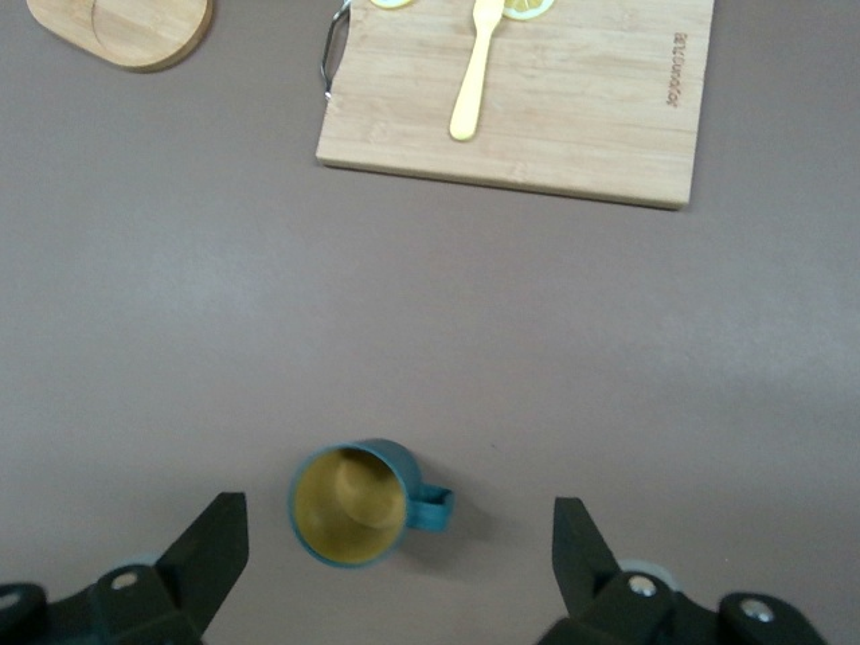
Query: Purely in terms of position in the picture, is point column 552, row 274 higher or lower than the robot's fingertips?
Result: higher
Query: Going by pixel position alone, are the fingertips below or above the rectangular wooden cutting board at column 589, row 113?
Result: below
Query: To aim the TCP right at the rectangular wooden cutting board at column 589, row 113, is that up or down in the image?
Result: up
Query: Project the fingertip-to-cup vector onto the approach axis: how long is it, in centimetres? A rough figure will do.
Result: 25
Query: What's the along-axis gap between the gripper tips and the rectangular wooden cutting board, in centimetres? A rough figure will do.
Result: 31
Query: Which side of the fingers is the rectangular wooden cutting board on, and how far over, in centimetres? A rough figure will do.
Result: 15 right
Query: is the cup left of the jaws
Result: yes
